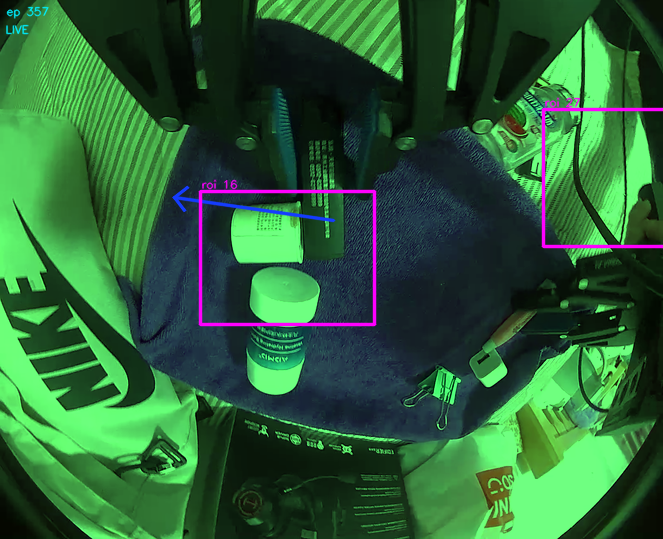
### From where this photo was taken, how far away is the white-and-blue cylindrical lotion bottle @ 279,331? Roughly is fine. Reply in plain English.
Close to 5 inches.

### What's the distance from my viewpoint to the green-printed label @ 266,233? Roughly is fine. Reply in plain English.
4 inches or so.

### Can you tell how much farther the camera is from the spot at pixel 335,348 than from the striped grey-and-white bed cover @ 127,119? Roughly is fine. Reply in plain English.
Something like 3 inches.

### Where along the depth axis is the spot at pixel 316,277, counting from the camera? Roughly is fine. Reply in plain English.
The depth is 6 inches.

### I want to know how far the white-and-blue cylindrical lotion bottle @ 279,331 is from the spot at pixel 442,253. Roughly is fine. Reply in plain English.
The distance is about 4 inches.

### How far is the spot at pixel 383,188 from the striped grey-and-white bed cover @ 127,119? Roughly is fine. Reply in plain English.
Close to 6 inches.

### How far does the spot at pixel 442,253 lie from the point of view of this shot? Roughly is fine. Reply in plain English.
Maybe 6 inches.

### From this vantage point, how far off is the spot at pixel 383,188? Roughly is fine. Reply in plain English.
It's about 5 inches away.

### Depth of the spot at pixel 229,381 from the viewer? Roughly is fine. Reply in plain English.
6 inches or so.

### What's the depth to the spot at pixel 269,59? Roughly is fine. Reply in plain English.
The camera is 4 inches from the spot at pixel 269,59.

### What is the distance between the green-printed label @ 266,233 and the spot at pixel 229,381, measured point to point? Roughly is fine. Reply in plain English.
The distance is about 5 inches.

